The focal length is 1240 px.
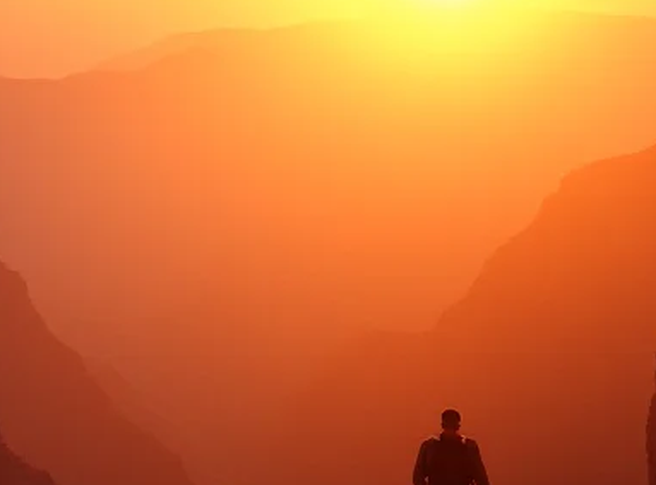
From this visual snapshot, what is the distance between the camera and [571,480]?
3156 inches

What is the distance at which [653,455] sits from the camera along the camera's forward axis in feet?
171

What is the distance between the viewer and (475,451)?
15178mm

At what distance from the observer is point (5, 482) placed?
61061 millimetres

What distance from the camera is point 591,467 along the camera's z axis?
80.6 meters
